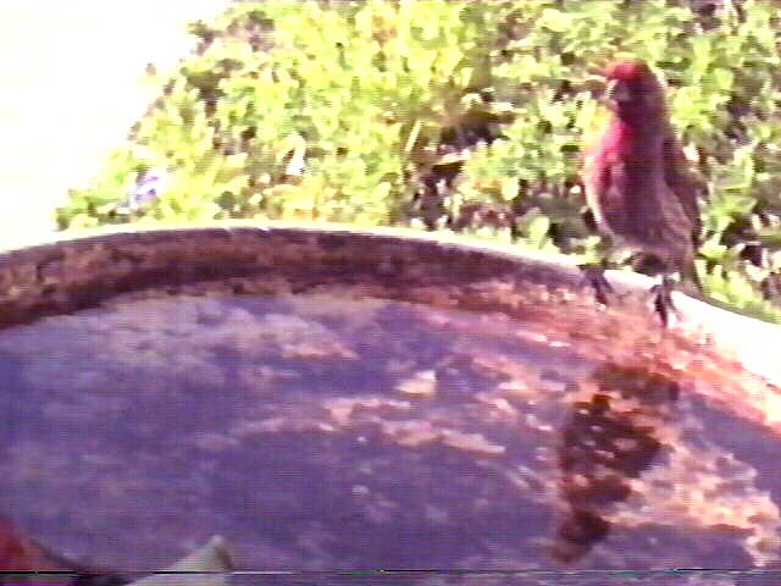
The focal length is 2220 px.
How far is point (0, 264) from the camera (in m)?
0.999
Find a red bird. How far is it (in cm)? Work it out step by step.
Location: (644, 177)
Edge pixels: (620, 62), (666, 321)
Size in the image = √((666 - 620)² + (321 - 62)²) = 263 px
Physical size ≈ 12.0 cm
Depth = focal length × physical size / size in the image = 2220 × 12.0 / 263 = 101.3 cm
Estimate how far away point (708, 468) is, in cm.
100.5
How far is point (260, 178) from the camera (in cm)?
101.7
